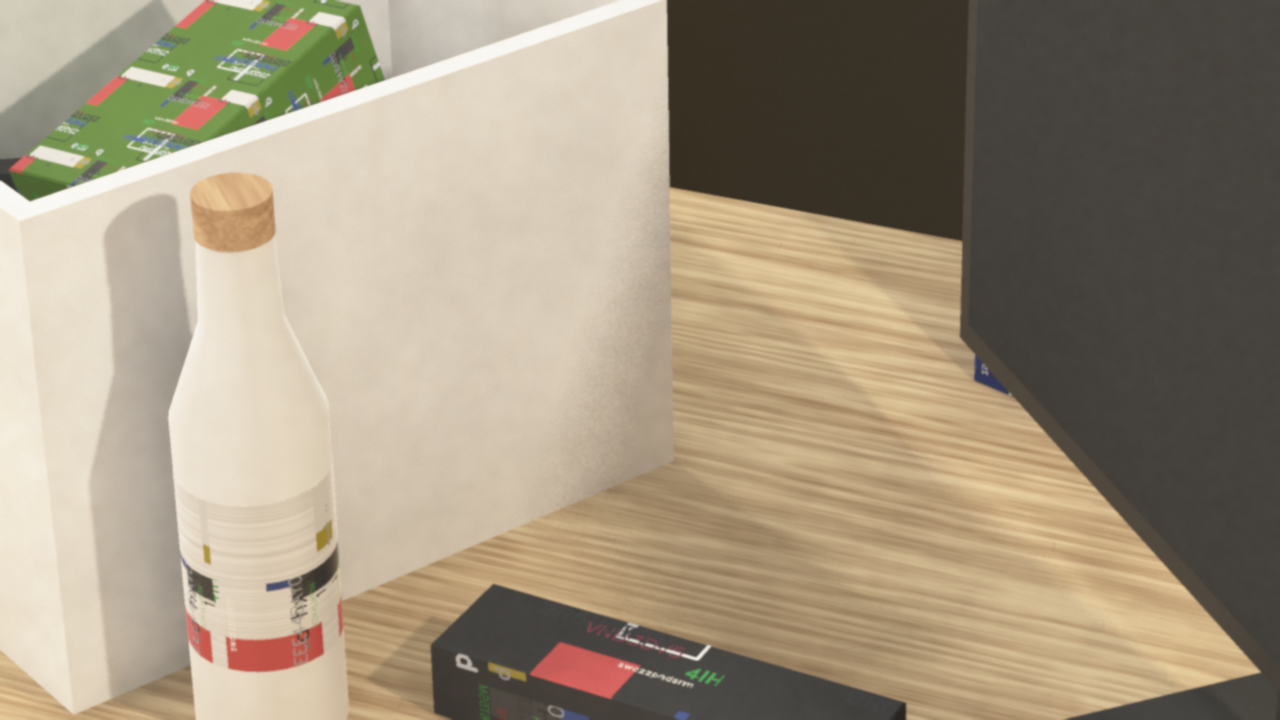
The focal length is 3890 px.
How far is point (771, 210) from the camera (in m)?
1.885
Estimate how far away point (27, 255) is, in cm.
142.8
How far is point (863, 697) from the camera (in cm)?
147.2
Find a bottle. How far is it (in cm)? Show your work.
Location: (254, 481)
Endpoints: (172, 454), (330, 443)
Size in the image = √((330 - 172)² + (454 - 443)²) = 158 px
Real size ≈ 5.9 cm
Depth = focal length · real size / size in the image = 3890 · 5.9 / 158 = 145.3 cm
